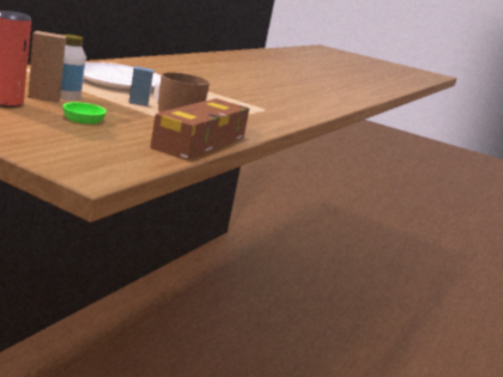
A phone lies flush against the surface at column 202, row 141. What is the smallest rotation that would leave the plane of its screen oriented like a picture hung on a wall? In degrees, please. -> 0
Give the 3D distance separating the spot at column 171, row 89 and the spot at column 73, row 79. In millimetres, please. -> 162
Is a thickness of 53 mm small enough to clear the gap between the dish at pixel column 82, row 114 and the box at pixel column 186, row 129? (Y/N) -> Y
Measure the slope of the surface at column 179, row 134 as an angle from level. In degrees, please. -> 90
